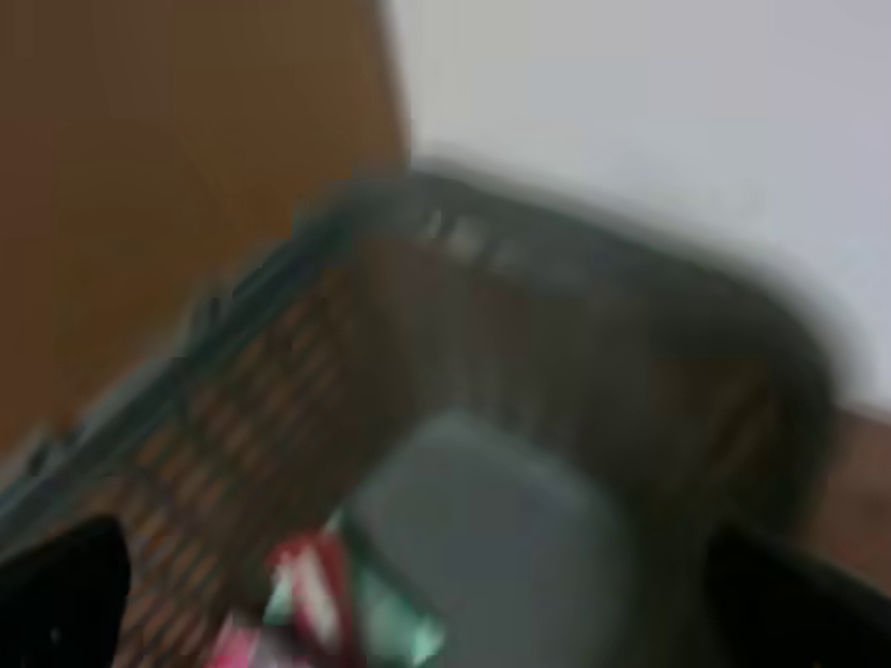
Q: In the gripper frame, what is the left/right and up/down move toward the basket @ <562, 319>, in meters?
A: 0.090 meters to the right; 0.081 meters down
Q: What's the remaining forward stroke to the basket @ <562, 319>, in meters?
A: 0.265 meters
